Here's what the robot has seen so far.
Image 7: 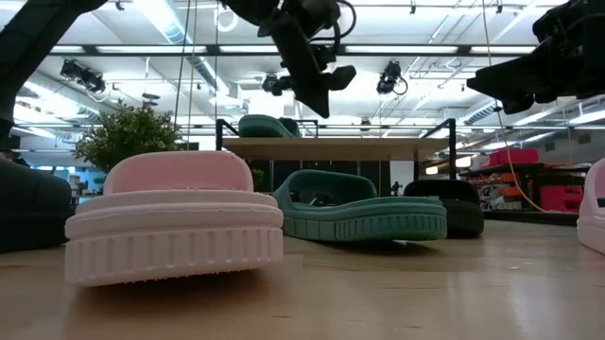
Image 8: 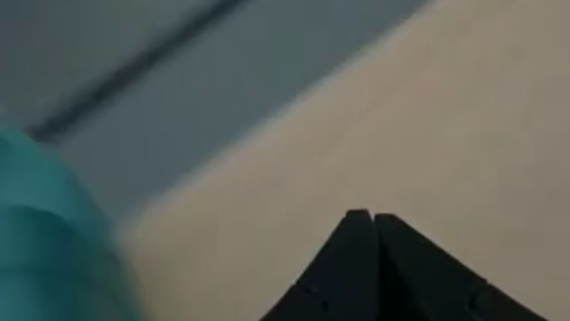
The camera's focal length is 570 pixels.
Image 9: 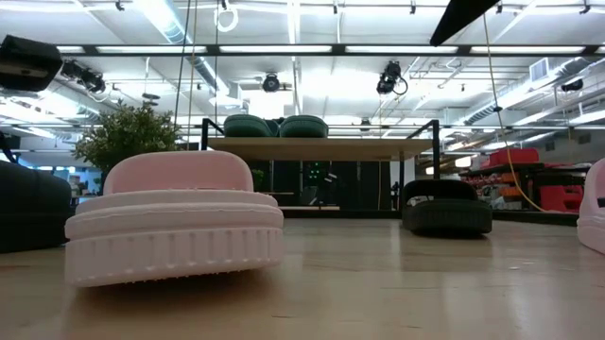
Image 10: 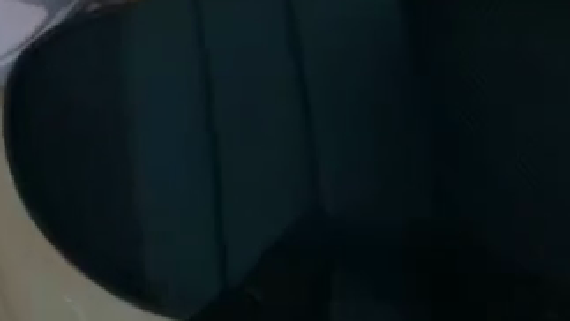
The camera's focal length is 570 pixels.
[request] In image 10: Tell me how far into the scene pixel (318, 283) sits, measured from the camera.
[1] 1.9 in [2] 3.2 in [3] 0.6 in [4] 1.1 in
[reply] 2
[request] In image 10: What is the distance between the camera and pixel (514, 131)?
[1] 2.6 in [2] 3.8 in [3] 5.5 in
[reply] 3
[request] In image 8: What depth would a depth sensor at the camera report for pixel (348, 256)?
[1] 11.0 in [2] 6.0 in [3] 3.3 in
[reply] 3
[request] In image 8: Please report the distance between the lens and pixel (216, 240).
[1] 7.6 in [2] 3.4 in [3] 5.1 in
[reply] 1
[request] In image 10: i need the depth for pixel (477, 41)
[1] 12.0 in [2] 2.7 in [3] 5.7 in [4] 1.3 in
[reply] 3
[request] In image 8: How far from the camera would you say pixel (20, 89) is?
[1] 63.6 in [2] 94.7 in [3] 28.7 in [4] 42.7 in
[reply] 1
